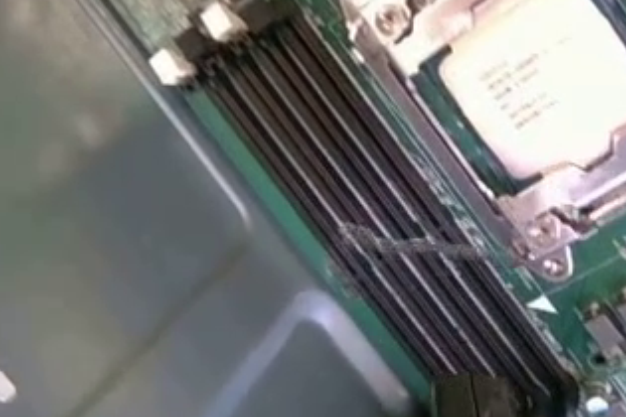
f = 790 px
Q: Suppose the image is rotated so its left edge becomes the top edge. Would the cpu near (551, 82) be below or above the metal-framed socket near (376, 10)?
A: Below
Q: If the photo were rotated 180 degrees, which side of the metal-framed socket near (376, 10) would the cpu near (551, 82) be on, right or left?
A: Left
